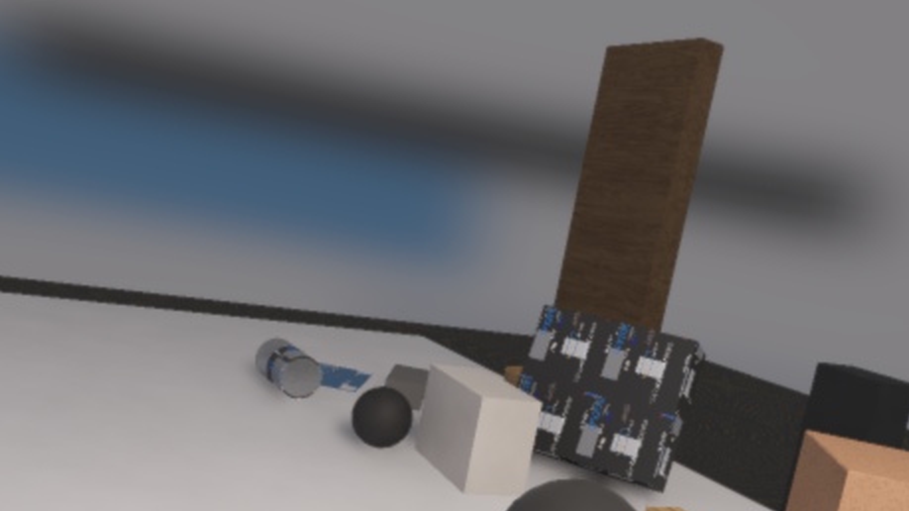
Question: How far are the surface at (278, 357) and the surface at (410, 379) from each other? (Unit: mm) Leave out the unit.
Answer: 106

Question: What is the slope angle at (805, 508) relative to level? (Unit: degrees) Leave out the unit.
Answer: 90

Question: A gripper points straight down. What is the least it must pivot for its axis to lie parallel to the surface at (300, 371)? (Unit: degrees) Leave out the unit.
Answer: 0

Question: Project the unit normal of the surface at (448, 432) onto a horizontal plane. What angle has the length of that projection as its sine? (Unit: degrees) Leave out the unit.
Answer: 90

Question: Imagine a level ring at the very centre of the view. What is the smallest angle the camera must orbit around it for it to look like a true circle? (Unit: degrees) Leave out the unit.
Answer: 87

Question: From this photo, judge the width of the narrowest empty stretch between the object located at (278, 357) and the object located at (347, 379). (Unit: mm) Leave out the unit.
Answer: 6

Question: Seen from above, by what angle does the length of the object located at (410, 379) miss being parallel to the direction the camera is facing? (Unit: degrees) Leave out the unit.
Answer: 2

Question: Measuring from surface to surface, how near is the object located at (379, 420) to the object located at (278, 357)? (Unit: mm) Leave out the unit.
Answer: 90

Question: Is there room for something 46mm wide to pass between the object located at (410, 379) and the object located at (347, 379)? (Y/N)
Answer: N

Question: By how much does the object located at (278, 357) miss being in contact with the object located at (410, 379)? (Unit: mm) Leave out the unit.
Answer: 52

